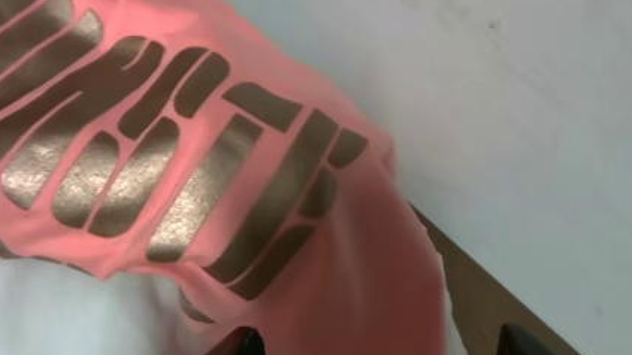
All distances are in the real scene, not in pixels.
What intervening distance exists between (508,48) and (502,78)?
0.059ft

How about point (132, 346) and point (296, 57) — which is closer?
point (132, 346)

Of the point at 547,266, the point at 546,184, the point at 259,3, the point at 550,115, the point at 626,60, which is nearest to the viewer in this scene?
the point at 626,60

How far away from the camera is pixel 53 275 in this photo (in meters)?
0.16

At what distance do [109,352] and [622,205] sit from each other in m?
0.26

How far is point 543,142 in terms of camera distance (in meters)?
0.27

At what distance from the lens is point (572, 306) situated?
0.32 m

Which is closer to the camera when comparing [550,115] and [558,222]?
[550,115]

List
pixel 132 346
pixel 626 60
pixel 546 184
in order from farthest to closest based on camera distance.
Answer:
1. pixel 546 184
2. pixel 626 60
3. pixel 132 346

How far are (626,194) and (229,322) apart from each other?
233mm

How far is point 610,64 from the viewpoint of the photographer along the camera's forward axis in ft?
0.75

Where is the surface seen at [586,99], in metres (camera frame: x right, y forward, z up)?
(0.144, 0.243, 0.042)

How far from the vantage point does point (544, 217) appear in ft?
0.97

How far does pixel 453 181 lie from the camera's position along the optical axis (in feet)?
1.07

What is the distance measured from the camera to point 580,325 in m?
0.33

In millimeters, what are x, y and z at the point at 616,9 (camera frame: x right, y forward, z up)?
(142, 214, 80)

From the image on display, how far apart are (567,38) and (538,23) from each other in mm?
16

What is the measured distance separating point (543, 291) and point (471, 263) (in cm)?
5.4

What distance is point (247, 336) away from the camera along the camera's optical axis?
8.8 cm

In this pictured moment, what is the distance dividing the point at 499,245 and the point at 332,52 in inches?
7.00

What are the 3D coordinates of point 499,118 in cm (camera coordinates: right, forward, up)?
(11.0, 28.0, 3.5)

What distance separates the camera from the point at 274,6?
0.34 m
